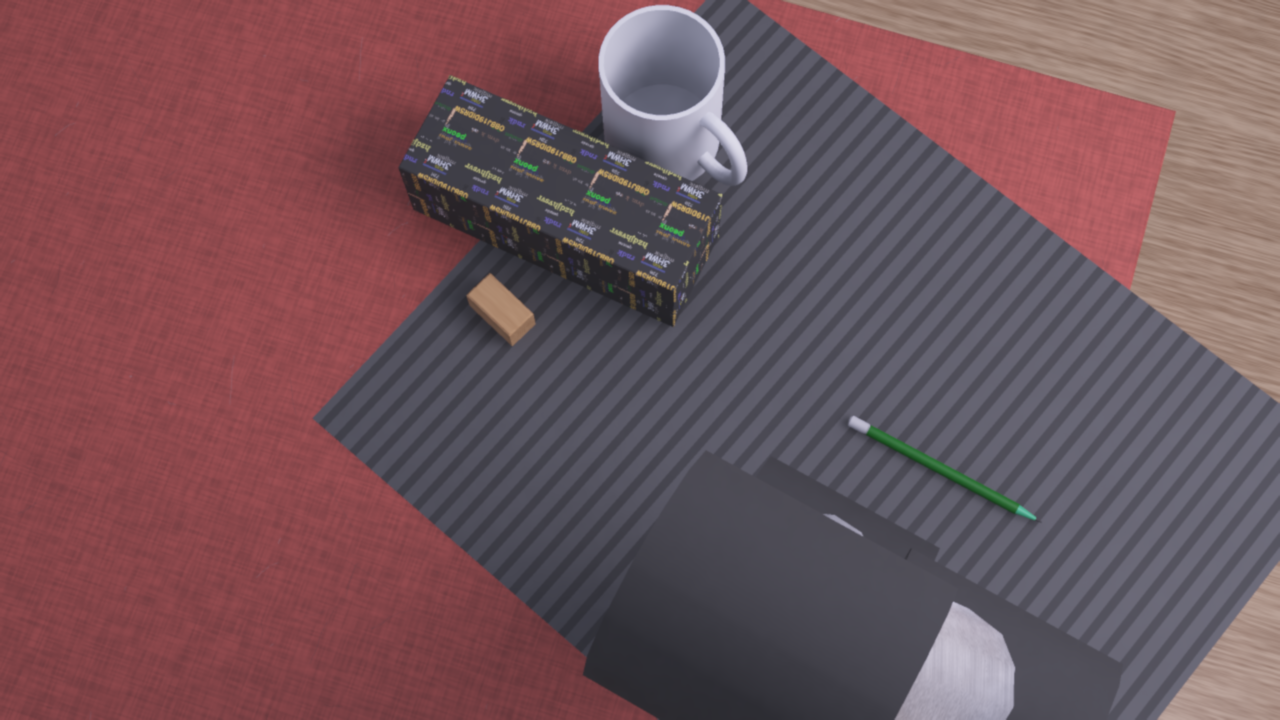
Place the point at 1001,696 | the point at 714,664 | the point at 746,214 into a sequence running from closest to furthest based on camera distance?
1. the point at 714,664
2. the point at 1001,696
3. the point at 746,214

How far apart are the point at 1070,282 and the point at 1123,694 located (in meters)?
0.270

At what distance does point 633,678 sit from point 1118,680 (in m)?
0.248

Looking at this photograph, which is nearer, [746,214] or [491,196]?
[491,196]

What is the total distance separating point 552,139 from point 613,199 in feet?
0.186

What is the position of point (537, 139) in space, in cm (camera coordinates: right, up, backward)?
(-6.5, 14.0, -115.0)

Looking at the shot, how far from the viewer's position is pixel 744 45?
4.099 feet

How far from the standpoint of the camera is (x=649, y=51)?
46.76 inches

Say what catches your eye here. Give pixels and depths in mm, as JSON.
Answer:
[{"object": "block", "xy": [501, 309], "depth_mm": 1171}, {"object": "box", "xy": [561, 200], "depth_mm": 1138}]

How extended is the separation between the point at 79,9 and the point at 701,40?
0.447 m

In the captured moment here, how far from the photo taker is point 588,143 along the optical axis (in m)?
1.149

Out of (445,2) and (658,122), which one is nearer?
(658,122)

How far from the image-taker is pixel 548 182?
44.94 inches

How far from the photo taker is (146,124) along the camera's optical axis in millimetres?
1239

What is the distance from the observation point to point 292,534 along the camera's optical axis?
1.155 m

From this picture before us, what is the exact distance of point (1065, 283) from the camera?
1.196m

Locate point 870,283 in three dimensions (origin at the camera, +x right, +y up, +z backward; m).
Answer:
(0.152, 0.051, -1.198)

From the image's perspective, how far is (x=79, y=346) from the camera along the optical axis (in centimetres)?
119.4
